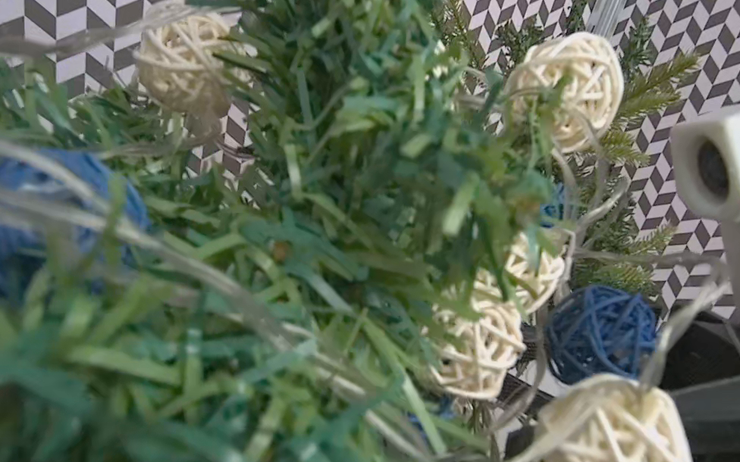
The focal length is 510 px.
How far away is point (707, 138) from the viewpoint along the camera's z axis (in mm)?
166

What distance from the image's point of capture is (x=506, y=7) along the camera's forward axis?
75.3 centimetres

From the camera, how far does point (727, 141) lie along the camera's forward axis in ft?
0.504

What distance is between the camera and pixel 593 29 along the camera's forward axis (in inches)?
33.17
